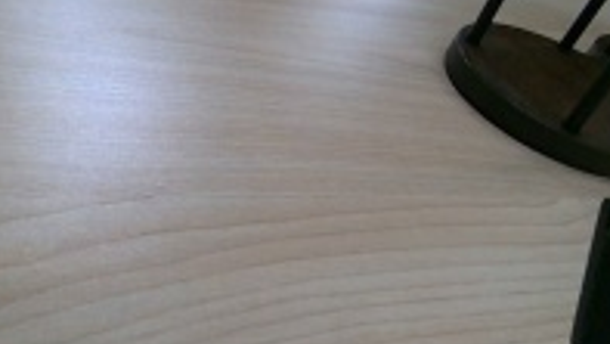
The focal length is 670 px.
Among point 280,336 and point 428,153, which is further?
point 428,153

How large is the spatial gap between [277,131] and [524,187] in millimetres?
100

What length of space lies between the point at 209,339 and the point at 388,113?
0.149 meters

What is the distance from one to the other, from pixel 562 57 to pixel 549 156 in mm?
83

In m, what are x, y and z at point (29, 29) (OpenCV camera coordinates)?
(-0.099, -0.052, 0.232)

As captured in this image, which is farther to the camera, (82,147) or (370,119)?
(370,119)

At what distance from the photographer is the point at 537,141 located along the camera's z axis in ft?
0.986

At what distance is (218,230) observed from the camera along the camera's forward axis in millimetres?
189

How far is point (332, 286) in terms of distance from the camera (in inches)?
7.47

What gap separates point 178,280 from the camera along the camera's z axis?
16.9cm

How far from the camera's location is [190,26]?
279 millimetres

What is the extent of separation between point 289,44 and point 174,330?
170 millimetres

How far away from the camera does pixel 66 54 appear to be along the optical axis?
229 millimetres

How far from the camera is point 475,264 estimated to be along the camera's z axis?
0.732ft

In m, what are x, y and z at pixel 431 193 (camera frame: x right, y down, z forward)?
(0.042, 0.008, 0.247)

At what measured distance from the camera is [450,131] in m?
0.288

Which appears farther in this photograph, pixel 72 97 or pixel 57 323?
pixel 72 97

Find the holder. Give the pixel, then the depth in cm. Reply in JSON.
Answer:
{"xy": [562, 94], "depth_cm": 32.6}
